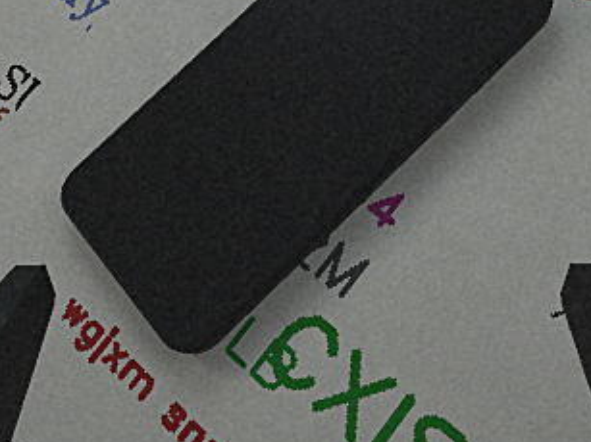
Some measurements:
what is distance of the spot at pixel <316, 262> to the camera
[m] Approximately 0.19 m.
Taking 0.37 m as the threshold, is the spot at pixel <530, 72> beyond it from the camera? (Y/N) N.
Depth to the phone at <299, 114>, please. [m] Approximately 0.20 m.
